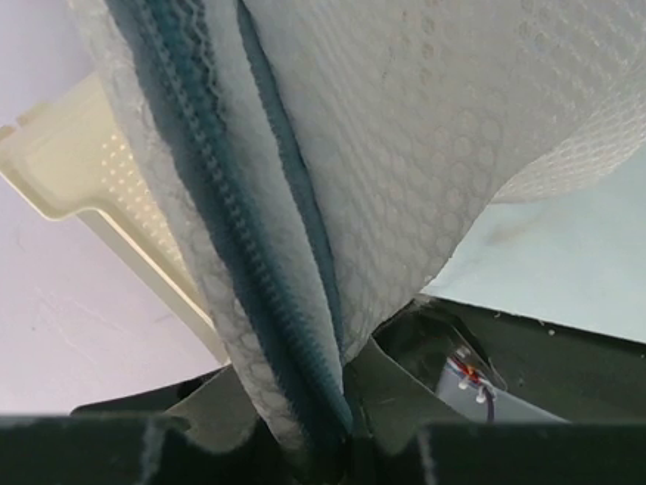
Do you have the teal zipper in sight?
Yes.
Compare the depth of point (210, 105) and point (8, 195); which is closer to the camera?
Point (210, 105).
If I'm looking through this camera, how far away is point (401, 186)?
10.6 centimeters.
